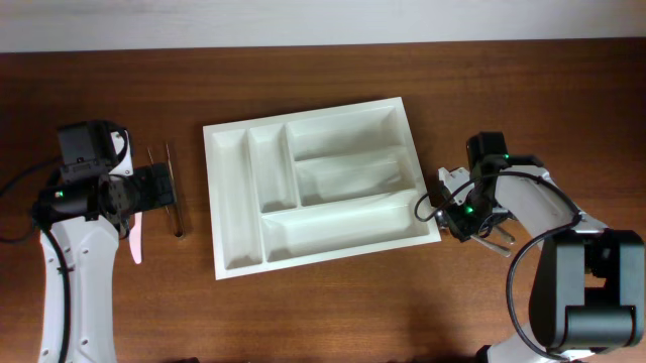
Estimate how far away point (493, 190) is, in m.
0.668
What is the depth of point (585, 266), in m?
0.505
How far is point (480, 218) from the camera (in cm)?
78.7
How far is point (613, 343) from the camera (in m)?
0.472
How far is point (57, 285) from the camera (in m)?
0.445
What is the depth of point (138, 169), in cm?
68.4
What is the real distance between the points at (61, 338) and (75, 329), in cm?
1.3
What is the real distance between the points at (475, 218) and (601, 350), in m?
0.328
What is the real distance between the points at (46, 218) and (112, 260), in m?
0.080
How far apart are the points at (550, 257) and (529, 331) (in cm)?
13.7
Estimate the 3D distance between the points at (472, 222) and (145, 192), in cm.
54.7
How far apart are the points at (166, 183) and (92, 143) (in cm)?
16.4
